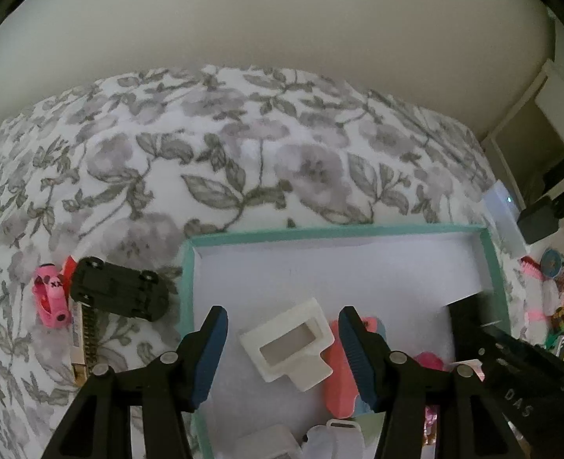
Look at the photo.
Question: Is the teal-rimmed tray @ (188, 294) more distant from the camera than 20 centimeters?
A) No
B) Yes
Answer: A

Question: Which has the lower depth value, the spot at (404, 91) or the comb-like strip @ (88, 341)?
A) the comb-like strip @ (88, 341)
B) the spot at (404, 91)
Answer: A

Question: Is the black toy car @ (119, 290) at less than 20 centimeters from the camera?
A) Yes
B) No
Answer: A

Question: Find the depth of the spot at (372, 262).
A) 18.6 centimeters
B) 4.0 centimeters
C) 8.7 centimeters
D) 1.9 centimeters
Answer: A

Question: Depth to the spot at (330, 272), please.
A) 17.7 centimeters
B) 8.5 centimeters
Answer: A

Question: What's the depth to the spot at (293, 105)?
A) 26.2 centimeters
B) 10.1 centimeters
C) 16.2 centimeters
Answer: A

